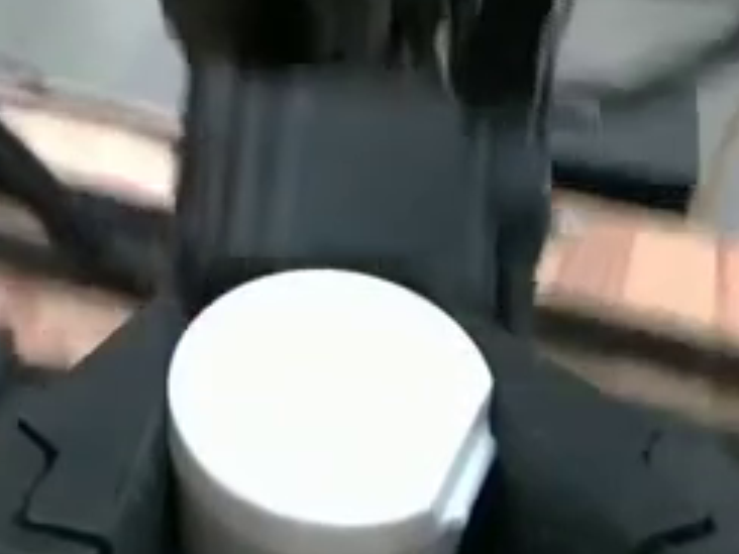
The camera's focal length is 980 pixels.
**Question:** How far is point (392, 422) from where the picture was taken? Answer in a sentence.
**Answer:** Point (392, 422) is at a depth of 79 millimeters.

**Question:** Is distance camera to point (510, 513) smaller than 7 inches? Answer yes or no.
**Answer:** yes

